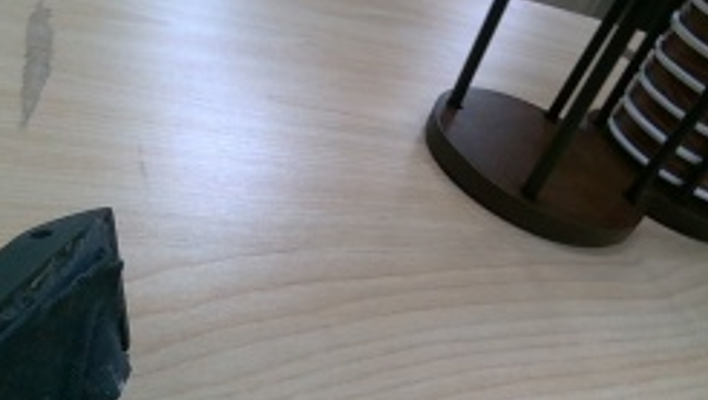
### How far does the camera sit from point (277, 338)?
164 mm

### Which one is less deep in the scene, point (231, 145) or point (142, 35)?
point (231, 145)

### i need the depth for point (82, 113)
210 mm

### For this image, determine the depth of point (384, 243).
213 mm

